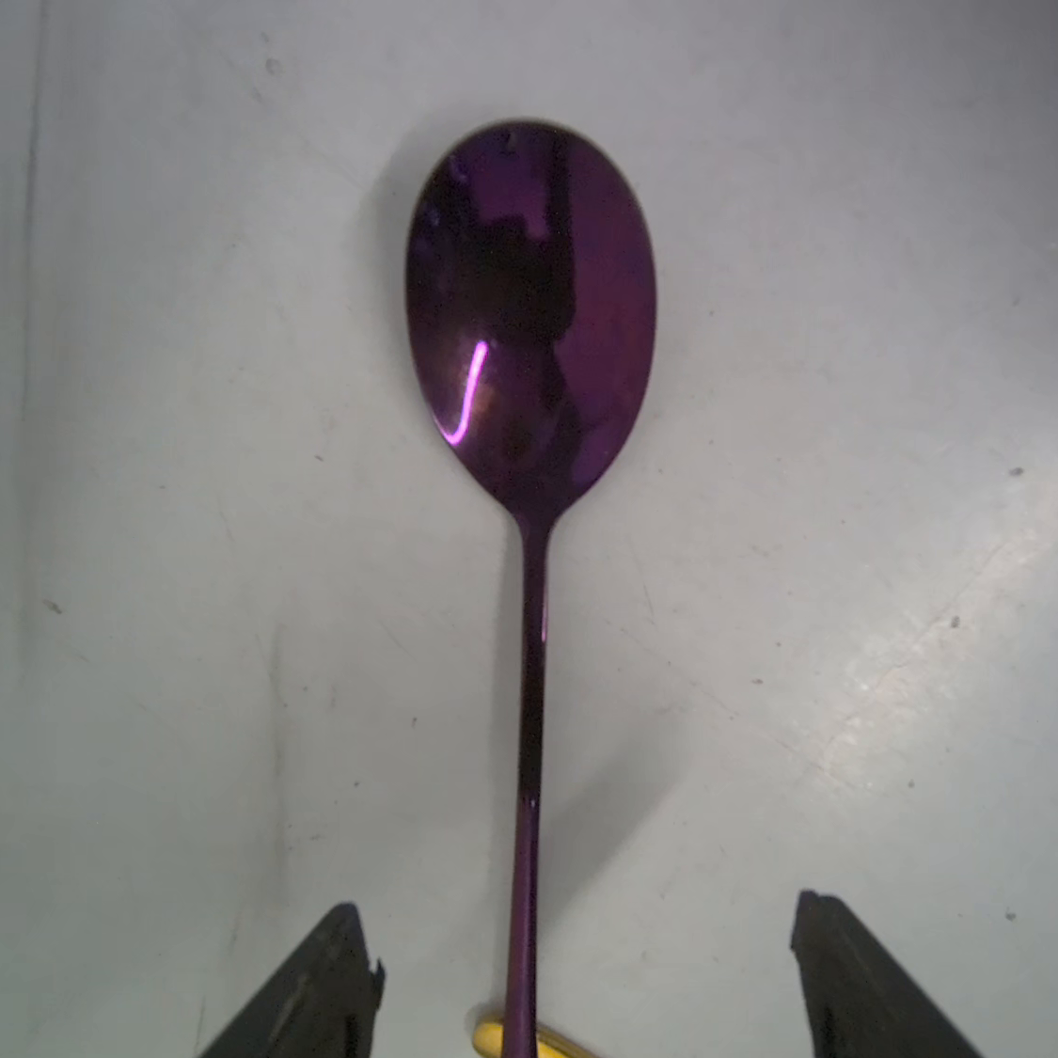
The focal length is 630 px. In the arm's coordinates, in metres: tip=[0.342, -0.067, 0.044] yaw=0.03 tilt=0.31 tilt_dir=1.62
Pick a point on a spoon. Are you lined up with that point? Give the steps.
Spoon: pixel (529, 244)
Spot straight below the gripper: (567, 813)
Error right in the image ≈ -0.005 m
Error up in the image ≈ 0.095 m
Image right, in the arm's axes = (cos(yaw), sin(yaw)) = (cos(0.03), sin(0.03)) = (1.000, 0.030)
Image up, in the arm's axes = (-sin(yaw), cos(yaw)) = (-0.030, 1.000)
Move = error right * image right + error up * image up = -0.005 * (1.000, 0.030) + 0.095 * (-0.030, 1.000) = (-0.008, 0.095) m
Target = tip + move = (0.342, -0.067) + (-0.008, 0.095) = (0.334, 0.028) m
Distance to move = sqrt((-0.008)^2 + 0.095^2) = 0.095 m
Lined up (within 0.02 m)? 0.095 >= 0.02, so no
